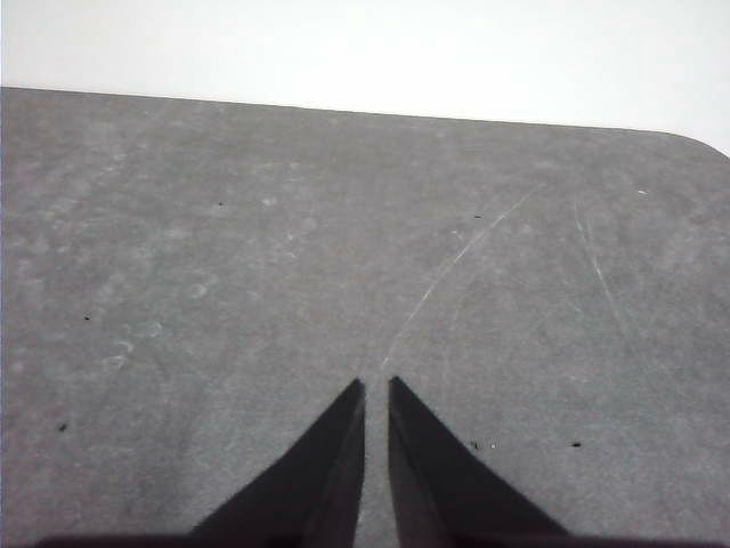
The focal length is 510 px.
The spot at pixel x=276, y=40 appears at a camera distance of 626 mm.
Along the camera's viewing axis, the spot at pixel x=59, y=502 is 213 mm out.
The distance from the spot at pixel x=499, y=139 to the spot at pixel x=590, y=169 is 117 mm.
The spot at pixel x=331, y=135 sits 606 mm from the camera.
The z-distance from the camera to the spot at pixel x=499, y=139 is 644 mm.
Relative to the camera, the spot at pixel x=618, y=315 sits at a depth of 357 mm.
